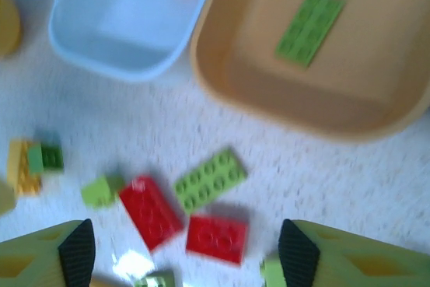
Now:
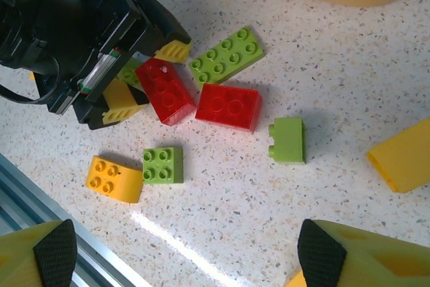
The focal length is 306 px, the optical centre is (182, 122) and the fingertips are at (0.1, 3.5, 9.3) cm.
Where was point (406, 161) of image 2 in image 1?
out of view
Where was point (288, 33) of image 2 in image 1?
[268, 156]
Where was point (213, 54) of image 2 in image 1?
[196, 179]
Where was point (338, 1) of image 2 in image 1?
[313, 126]
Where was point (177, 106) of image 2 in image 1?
[165, 236]
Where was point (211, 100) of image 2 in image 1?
[199, 232]
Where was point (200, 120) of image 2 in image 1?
[190, 251]
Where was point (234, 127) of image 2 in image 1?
[224, 260]
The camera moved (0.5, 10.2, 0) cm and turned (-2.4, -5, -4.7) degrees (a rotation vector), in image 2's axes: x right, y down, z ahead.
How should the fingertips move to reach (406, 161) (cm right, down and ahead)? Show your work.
In image 1: out of view, so can't triangulate
Depth ~ 18.2 cm
Right of the camera ~ 13.6 cm
Down from the camera ~ 2.4 cm
Offset = (right, down, depth) - fingertips = (13.6, 2.4, 18.2) - (0.1, 3.5, 9.3) = (13.5, -1.1, 8.9) cm
Between the fingers? no
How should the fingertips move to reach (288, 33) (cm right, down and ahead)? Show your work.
In image 1: (268, 156)
Lens distortion: small
Corrected for the turn = (268, 156) rotated by (2.4, 5, 4.7) degrees = (294, 152)
Parallax in y = 152 - 33 = 119 px
Pixels from centre = 152 - 122 = 30 px
Depth = (focal length * move down - pixels from centre * move ahead) / parallax = (306 * 10.2 - 30 * 0) / 119 = (3121.2 - 0) / 119 = 3121.2 / 119 = 26.2 cm
Right of the camera = (x - centre x) * depth / focal length = (288 - 182) * 26.2 / 306 = 9.1 cm
Down from the camera = (y - centre y) * depth / focal length = (33 - 122) * 26.2 / 306 = -7.6 cm
Offset = (right, down, depth) - fingertips = (9.1, -7.6, 26.2) - (0.1, 3.5, 9.3) = (9.0, -11.1, 16.9) cm
Between the fingers? no
